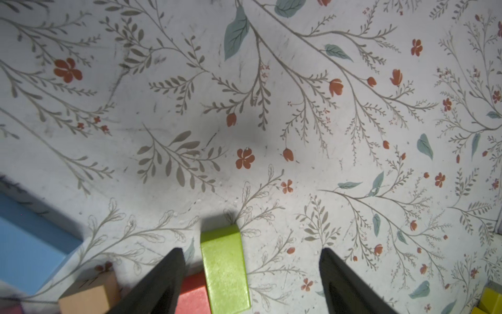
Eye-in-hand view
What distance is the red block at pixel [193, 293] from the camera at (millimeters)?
127 mm

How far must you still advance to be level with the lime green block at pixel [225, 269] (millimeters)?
20 mm

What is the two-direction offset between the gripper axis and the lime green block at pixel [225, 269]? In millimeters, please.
left 19 mm, down 42 mm

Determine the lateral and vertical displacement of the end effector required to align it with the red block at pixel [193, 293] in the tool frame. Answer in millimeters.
left 42 mm, down 52 mm

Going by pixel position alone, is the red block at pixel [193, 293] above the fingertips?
no

